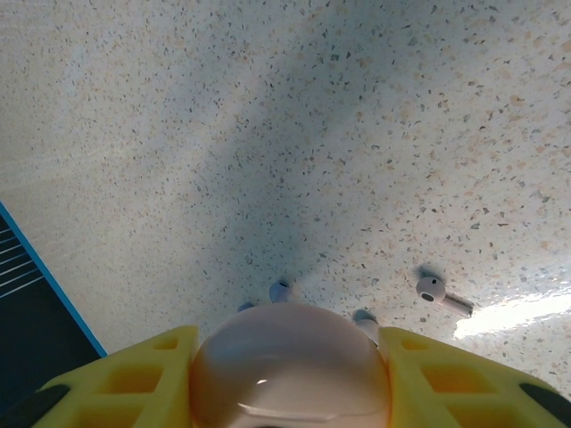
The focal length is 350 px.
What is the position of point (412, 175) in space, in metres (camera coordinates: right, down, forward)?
(0.067, -0.022, 0.184)

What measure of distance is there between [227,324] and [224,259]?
224 millimetres

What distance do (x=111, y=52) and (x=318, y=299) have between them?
0.849 feet

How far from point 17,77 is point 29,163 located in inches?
4.81

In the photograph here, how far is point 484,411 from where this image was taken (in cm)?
5.8

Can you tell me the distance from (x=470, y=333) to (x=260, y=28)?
0.214 m

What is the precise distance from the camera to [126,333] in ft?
1.652

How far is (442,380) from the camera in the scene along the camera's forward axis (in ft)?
0.231

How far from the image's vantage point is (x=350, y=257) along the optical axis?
22.7 cm

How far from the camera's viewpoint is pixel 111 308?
500mm

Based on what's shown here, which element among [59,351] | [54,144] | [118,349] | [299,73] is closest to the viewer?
[299,73]

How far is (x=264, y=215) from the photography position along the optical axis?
0.256 metres

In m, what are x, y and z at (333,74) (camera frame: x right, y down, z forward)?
(0.025, -0.077, 0.188)

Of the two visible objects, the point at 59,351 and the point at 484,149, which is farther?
the point at 59,351

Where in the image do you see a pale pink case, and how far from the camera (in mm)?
[290, 371], 73 mm

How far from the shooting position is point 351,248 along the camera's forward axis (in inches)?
8.82

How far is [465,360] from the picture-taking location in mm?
72
